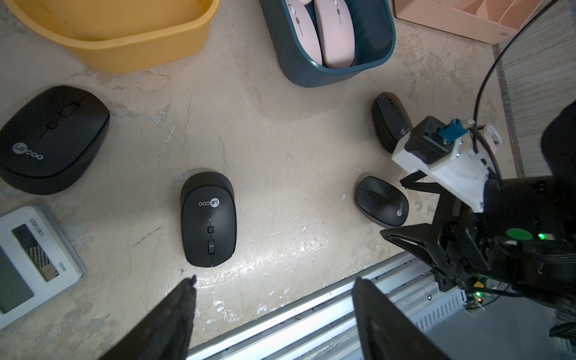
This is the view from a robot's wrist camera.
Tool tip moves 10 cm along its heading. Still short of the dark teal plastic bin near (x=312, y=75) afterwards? Yes.
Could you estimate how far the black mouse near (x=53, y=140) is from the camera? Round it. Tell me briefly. Roughly 18 cm from the viewpoint.
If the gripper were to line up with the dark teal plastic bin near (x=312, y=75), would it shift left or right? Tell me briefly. Right for the dark teal plastic bin near (x=312, y=75).
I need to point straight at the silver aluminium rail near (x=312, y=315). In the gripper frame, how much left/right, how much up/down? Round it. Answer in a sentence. Move the gripper 4 cm right and 20 cm down.
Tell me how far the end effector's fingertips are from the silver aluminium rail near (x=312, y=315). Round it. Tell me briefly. About 22 cm.
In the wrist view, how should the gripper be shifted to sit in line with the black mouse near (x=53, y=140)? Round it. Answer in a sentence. Shift 20 cm left and 3 cm up.
